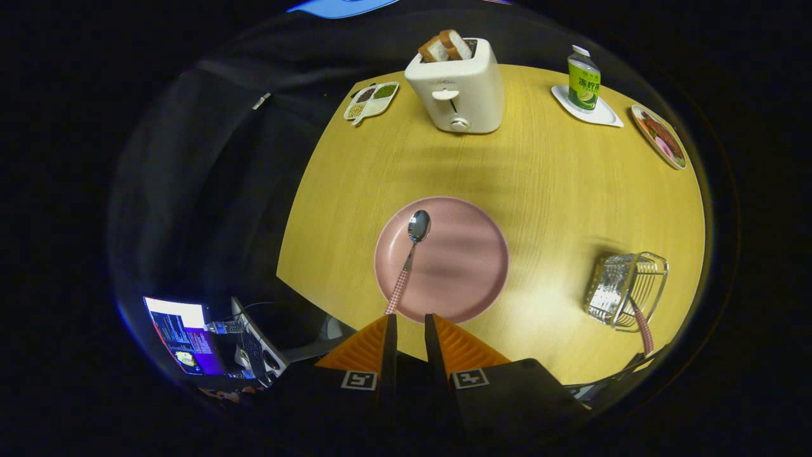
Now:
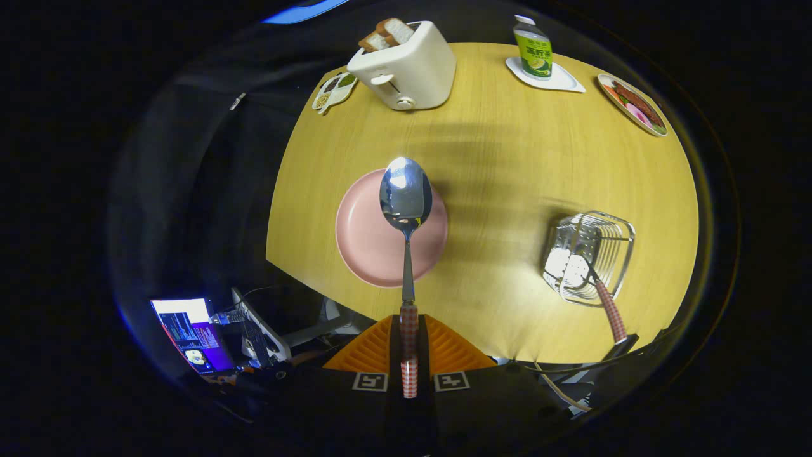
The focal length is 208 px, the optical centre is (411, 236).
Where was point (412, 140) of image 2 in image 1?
[463, 166]
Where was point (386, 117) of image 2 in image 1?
[431, 138]
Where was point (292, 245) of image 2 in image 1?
[309, 264]
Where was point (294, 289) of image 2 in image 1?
[297, 306]
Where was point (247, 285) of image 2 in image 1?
[248, 297]
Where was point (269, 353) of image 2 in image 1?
[266, 368]
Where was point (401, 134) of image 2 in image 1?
[449, 158]
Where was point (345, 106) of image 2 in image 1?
[382, 120]
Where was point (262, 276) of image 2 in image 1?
[264, 290]
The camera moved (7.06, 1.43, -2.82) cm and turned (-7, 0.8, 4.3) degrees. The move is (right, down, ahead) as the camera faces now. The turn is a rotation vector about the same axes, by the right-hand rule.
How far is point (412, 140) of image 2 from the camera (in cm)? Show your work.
In image 1: (463, 166)
Lens distortion: too large to triangulate
Estimated depth ≈ 34.7 cm
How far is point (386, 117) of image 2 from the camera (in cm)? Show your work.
In image 1: (431, 138)
Lens distortion: too large to triangulate
Estimated depth ≈ 37.4 cm
